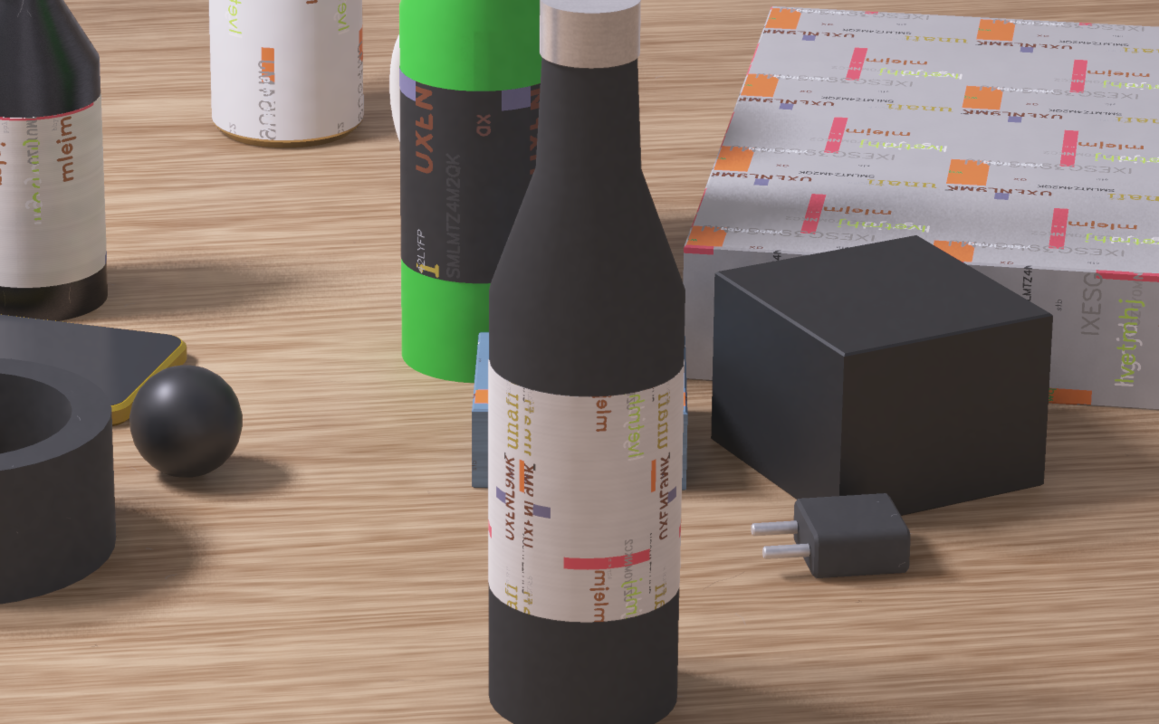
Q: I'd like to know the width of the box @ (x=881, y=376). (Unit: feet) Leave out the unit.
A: 0.4
